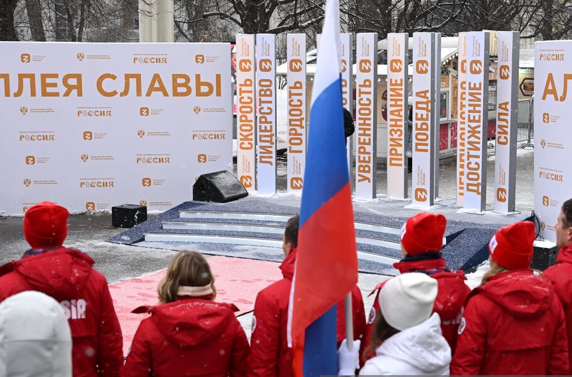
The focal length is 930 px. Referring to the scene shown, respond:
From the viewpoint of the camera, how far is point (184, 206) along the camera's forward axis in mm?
14221

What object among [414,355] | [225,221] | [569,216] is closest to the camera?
[414,355]

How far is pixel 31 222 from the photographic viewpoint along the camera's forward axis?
4.89m

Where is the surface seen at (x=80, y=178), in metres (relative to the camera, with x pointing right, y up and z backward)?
(-3.34, 0.17, -15.35)

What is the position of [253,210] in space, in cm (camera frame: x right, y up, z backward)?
(-48, -32, -1379)

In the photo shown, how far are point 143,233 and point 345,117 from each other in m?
3.38

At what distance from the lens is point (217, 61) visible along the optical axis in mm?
15351

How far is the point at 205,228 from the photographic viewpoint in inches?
530

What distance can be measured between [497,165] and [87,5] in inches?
539

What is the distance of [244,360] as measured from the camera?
4.28m

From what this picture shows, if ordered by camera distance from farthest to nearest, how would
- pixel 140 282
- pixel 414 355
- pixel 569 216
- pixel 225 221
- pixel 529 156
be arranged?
pixel 529 156 → pixel 225 221 → pixel 140 282 → pixel 569 216 → pixel 414 355

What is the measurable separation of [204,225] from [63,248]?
8667 millimetres

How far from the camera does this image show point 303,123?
49.9ft

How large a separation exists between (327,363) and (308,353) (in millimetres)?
97

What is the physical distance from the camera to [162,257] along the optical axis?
12.3 m

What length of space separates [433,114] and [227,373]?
1054 centimetres

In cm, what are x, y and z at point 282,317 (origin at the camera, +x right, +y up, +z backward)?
(-2, -59, -423)

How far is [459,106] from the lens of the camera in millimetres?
14151

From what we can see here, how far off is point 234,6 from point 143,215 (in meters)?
12.2

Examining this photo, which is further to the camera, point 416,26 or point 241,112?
point 416,26

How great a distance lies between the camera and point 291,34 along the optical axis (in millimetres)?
15174

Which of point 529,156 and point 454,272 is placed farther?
point 529,156
